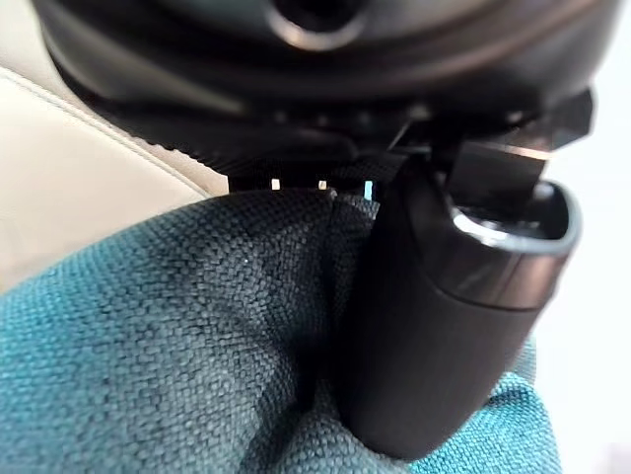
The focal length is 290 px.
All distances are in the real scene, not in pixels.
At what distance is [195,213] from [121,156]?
0.324 m

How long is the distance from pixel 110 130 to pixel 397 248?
0.358m

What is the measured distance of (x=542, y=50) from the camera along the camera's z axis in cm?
3.9

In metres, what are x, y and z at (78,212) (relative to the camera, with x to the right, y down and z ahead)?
(-0.245, -0.039, 0.288)

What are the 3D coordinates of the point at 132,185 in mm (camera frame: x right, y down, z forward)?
(-214, -74, 322)

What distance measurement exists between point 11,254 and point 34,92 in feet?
0.466

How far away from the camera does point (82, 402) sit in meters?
0.044

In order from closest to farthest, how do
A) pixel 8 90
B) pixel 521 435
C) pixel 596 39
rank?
pixel 596 39, pixel 521 435, pixel 8 90

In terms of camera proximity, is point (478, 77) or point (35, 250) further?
point (35, 250)

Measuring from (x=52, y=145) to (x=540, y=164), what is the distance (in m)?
0.364

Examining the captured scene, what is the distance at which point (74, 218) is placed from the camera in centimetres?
28.6

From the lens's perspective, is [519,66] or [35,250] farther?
[35,250]

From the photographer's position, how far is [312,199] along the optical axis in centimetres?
6.7

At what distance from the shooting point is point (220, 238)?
58 millimetres

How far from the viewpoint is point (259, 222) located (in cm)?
6.2

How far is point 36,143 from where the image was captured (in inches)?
9.98

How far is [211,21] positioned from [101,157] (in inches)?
13.34

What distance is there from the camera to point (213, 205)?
0.203 feet

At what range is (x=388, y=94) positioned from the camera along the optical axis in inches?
1.76

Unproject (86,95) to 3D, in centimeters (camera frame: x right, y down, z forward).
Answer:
(-4.1, -2.7, 4.9)

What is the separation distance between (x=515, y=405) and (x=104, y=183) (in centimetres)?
37.4

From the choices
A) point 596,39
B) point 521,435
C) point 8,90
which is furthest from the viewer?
point 8,90

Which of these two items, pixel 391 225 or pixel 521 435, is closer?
pixel 391 225
